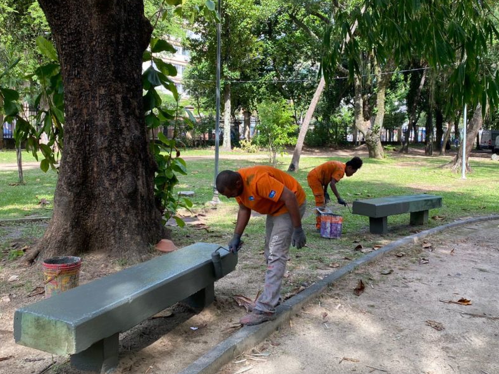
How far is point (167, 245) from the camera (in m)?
5.746
